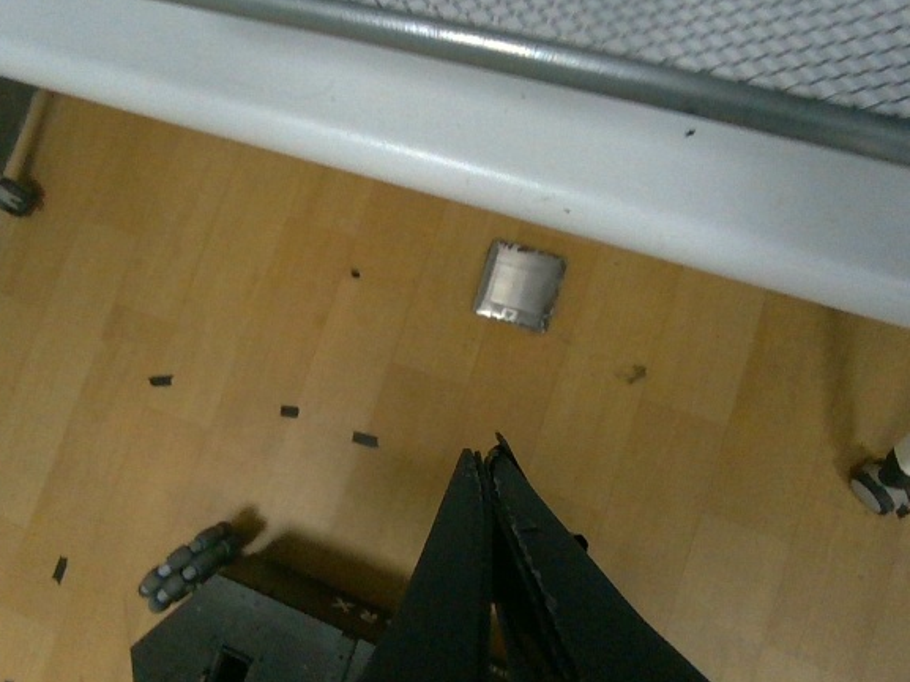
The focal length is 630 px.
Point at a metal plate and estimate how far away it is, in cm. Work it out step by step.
Location: (519, 284)
Opposite edges: (509, 322), (531, 248)
Apparent size = √((531 - 509)² + (322 - 248)²) = 77 px
Physical size ≈ 11.5 cm
Distance = focal length × physical size / apparent size = 630 × 11.5 / 77 = 94.1 cm
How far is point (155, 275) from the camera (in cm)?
99.6
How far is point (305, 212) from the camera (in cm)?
98.4
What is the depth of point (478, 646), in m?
0.062
